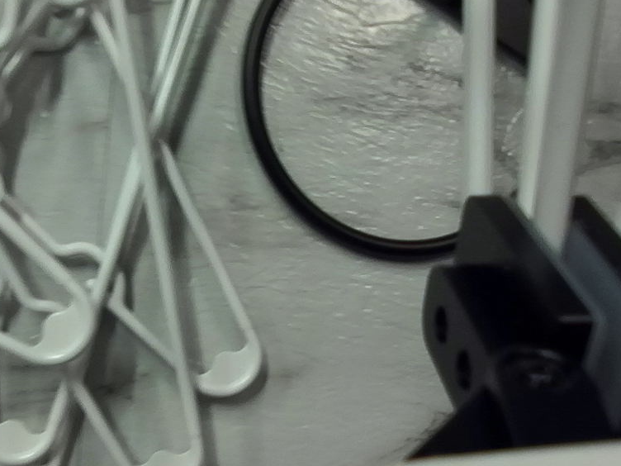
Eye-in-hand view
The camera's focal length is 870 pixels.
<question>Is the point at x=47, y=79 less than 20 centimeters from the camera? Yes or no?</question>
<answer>No.</answer>
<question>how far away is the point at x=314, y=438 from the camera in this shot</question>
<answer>41.5 centimeters.</answer>
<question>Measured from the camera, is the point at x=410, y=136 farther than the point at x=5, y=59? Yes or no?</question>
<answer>Yes.</answer>
